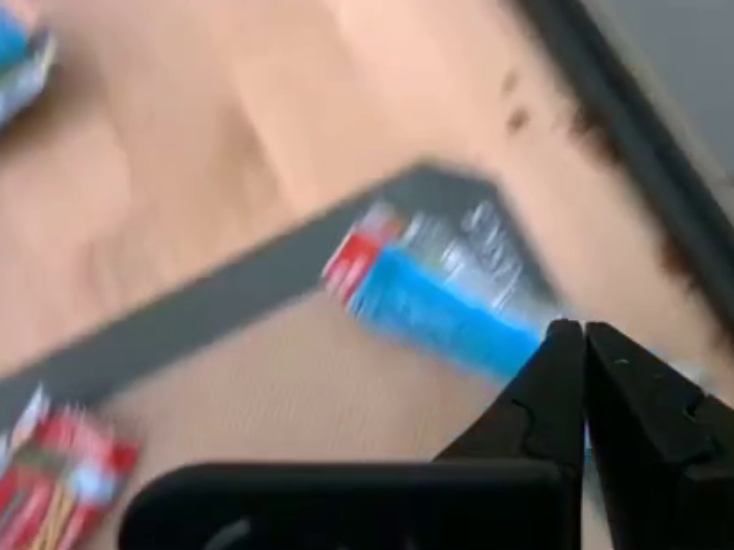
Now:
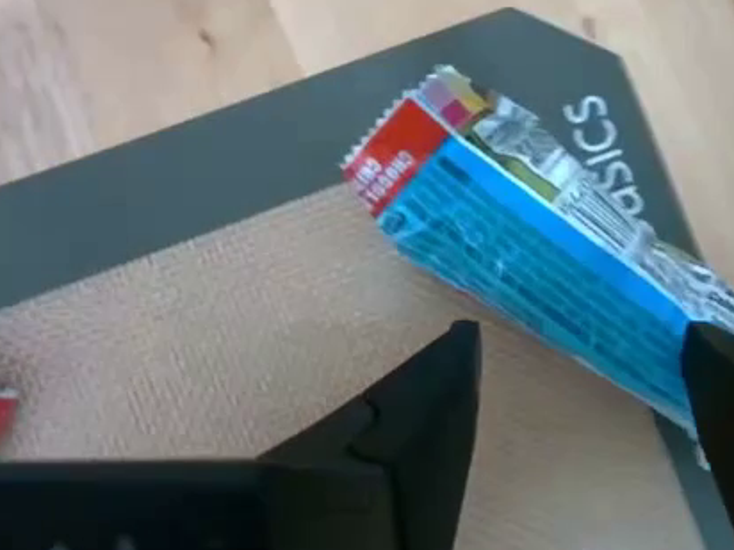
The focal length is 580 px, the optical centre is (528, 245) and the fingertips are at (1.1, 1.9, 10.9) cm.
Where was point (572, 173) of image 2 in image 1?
[459, 259]
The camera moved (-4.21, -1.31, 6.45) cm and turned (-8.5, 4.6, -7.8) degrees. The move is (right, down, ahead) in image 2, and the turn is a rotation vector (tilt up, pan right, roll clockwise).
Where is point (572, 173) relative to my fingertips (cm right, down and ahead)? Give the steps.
In image 1: (459, 259)
Lens distortion: small
With the camera's turn undone = (459, 259) rotated by (8.5, -4.6, 7.8) degrees = (415, 159)
Shift in x = 415 - 572 = -157 px
Pixels from centre = 415 - 528 = -113 px
Depth = (focal length × move right - pixels from centre × move ahead) / shift = (580 × (-4.21) - (-113) × 6.45) / (-157) = (-2441.8 - (-728.85)) / (-157) = -1712.95 / (-157) = 10.9 cm
Right of the camera = (x - centre x) × depth / focal length = (572 - 528) × 10.9 / 580 = 0.8 cm
Down from the camera = (y - centre y) × depth / focal length = (173 - 245) × 10.9 / 580 = -1.4 cm
From the fingertips = (right, down, depth) - fingertips = (0.8, -1.4, 10.9) - (1.1, 1.9, 10.9) = (-0.3, -3.3, 0.0) cm
Would the fingertips close on that exact spot? no
